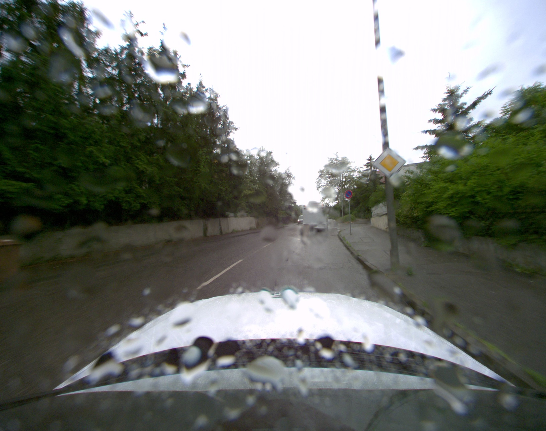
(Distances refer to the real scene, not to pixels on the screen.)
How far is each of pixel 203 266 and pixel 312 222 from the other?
45.5 ft

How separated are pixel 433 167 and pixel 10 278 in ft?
45.5

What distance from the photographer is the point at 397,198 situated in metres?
12.5

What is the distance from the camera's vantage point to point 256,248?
32.0 feet

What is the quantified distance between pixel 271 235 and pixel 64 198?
12401 mm

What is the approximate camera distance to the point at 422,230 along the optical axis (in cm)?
898

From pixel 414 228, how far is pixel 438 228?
2.38m

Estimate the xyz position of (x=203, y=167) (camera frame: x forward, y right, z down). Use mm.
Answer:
(11980, -4312, -2715)

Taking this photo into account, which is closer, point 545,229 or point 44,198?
point 545,229

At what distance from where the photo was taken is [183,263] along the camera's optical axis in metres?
6.88

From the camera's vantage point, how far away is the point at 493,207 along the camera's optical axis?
5303 millimetres

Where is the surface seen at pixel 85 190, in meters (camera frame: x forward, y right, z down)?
(6.73, -6.31, -0.77)

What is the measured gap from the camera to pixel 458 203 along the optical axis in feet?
21.0

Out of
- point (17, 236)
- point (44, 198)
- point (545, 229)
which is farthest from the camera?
point (17, 236)

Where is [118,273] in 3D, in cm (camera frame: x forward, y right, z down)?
(581, -450, 167)

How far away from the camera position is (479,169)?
244 inches

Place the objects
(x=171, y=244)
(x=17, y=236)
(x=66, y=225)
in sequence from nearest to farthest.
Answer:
(x=17, y=236) < (x=66, y=225) < (x=171, y=244)

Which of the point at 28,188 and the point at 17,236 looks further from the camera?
the point at 17,236

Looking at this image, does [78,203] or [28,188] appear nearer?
[28,188]

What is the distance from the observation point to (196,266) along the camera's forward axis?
6.46 meters

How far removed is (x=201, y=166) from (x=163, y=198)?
2.55 metres

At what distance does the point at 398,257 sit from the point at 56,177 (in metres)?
11.5

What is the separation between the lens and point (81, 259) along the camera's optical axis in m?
7.31
